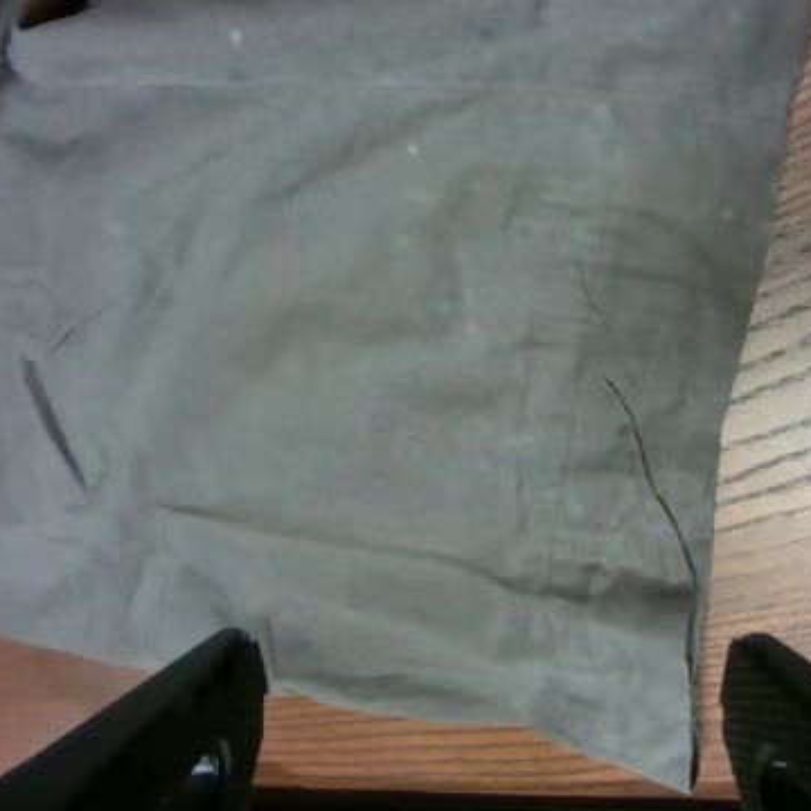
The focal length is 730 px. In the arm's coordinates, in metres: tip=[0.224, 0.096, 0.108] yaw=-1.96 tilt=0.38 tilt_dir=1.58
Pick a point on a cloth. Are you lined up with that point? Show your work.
Cloth: at (260, 357)
Going straight down, the gripper lands at: (651, 302)
Offset right in the picture ≈ -0.130 m
Offset up in the picture ≈ -0.042 m
Picture right, in the arm's axes = (cos(yaw), sin(yaw)) = (cos(-1.96), sin(-1.96)) = (-0.379, -0.925)
Picture up, in the arm's axes = (-sin(yaw), cos(yaw)) = (0.925, -0.379)
Move = offset right × picture right + offset up × picture up = -0.130 × (-0.379, -0.925) + (-0.042) × (0.925, -0.379) = (0.010, 0.136) m
New position = tip + move = (0.224, 0.096) + (0.010, 0.136) = (0.234, 0.232) m
Length of the move = √(0.010² + 0.136²) = 0.136 m
Lined up (within 0.02 m)? 0.136 ≥ 0.02, so no
